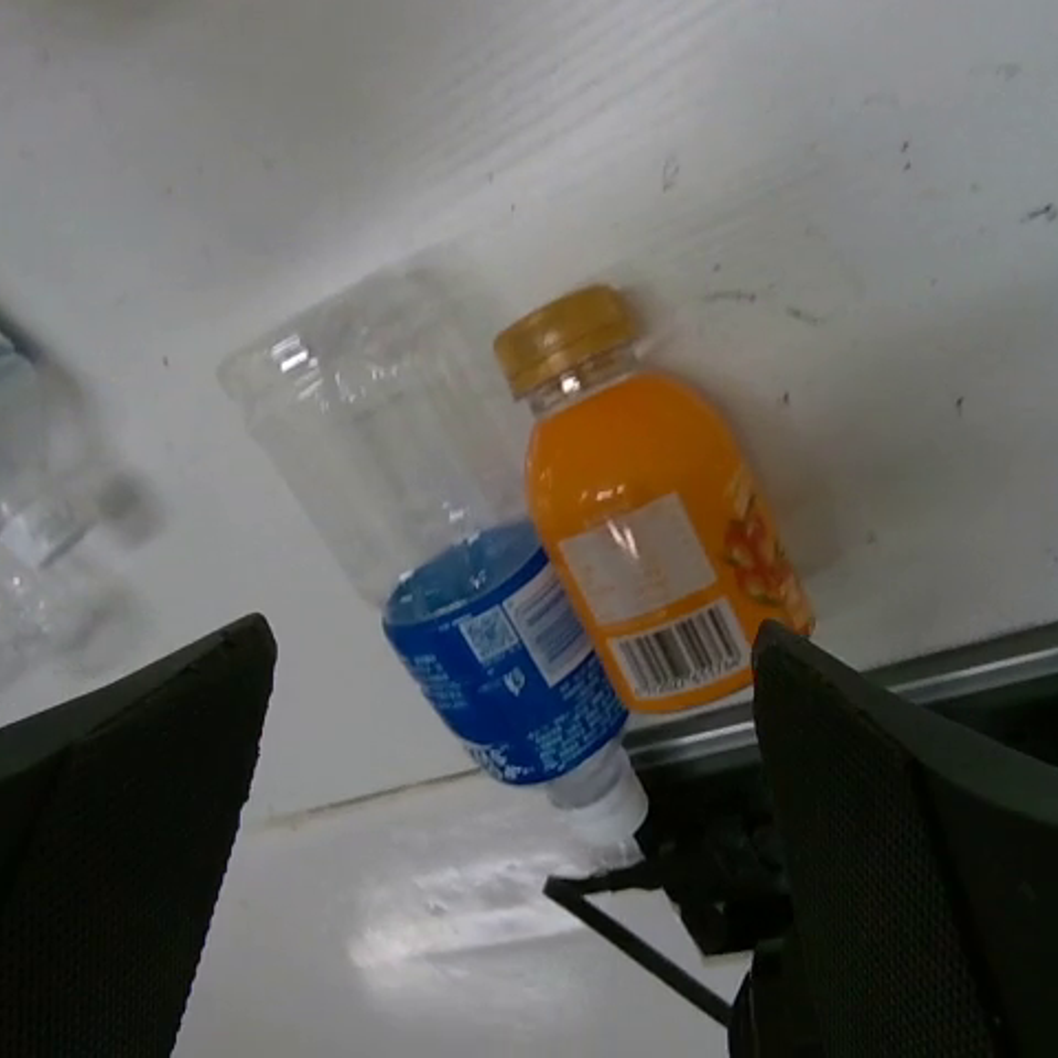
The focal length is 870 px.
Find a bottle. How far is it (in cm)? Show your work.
Position in the image: (657, 527)
Endpoints: (546, 305), (738, 688)
Size in pixels = sqrt((738 - 546)^2 + (688 - 305)^2) = 428 px
Real size: about 11.9 cm
Distance = focal length * real size / size in pixels = 870 * 11.9 / 428 = 24.2 cm
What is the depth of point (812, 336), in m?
0.259
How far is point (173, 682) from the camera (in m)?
0.111
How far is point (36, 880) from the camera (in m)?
0.081
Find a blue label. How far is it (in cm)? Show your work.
Position in the image: (505, 662)
Endpoints: (445, 553), (558, 775)
Size in pixels = sqrt((558 - 445)^2 + (775 - 553)^2) = 249 px
Real size: about 8.0 cm
Distance = focal length * real size / size in pixels = 870 * 8.0 / 249 = 28.0 cm
